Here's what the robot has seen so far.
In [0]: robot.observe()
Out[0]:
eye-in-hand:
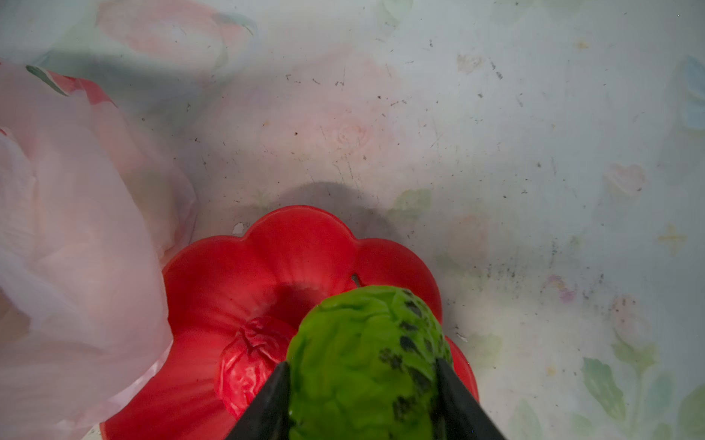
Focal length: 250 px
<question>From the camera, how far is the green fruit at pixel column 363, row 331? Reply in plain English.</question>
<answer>I'd say 8.0 centimeters.</answer>
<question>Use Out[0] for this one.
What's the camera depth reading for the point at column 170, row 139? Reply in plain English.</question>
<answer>Somewhere near 26.8 centimeters.</answer>
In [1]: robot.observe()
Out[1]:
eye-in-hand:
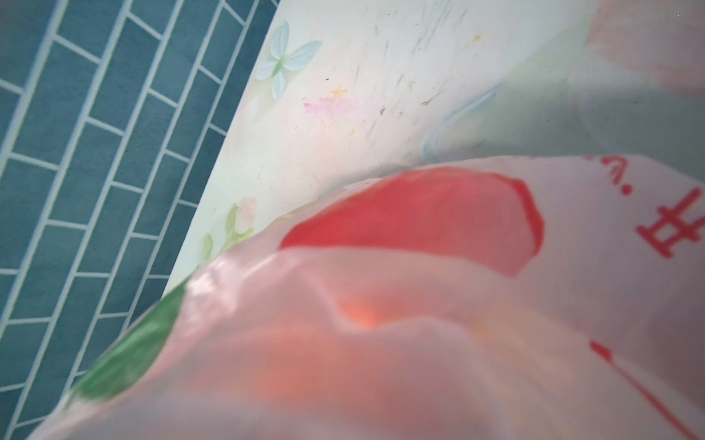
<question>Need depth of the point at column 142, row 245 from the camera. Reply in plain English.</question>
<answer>It's 38.9 centimeters away.</answer>
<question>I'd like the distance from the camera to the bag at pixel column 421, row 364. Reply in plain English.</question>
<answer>That's 14.3 centimeters.</answer>
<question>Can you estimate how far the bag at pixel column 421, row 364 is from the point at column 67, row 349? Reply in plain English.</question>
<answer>Best guess: 51.3 centimeters.</answer>
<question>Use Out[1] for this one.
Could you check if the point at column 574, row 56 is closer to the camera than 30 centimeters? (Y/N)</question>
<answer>Y</answer>
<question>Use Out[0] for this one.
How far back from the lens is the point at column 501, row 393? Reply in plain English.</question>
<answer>21.5 centimeters from the camera.</answer>
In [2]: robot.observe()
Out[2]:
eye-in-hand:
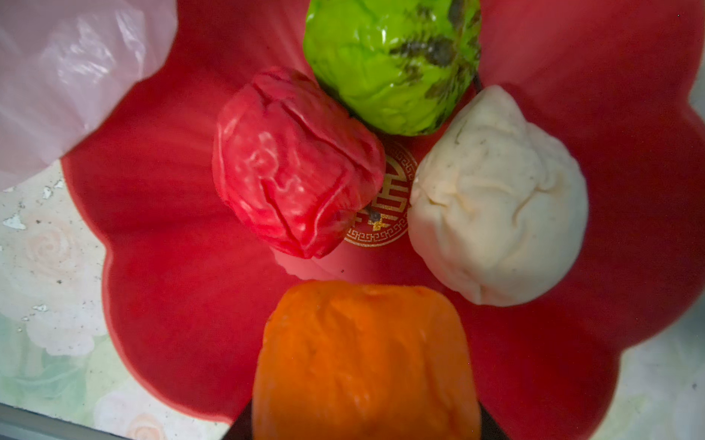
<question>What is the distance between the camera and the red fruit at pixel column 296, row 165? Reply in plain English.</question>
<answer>Maybe 8.7 centimeters.</answer>
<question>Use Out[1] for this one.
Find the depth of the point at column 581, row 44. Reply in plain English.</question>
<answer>About 17.4 centimeters.</answer>
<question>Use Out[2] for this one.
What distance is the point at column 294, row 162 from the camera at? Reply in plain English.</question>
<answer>The camera is 8.7 centimeters from the point at column 294, row 162.</answer>
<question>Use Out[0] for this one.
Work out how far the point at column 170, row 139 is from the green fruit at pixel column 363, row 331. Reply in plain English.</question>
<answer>The distance is about 29.0 centimeters.</answer>
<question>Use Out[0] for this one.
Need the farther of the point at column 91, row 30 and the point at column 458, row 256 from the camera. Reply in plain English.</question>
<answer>Probably the point at column 91, row 30.</answer>
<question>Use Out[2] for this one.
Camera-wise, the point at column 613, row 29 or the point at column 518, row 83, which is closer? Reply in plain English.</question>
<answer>The point at column 613, row 29 is closer.</answer>
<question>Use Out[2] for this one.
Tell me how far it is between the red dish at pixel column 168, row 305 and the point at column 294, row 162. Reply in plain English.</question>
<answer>approx 9.6 centimeters</answer>
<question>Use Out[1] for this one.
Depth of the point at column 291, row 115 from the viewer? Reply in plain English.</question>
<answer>It's about 32.0 centimeters away.</answer>
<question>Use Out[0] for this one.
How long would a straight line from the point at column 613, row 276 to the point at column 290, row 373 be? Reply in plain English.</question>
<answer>Just about 30.9 centimeters.</answer>
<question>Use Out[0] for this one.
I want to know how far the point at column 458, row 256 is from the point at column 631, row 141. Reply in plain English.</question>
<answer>About 22.3 centimeters.</answer>
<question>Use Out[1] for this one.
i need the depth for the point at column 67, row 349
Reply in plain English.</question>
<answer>Maybe 36.8 centimeters.</answer>
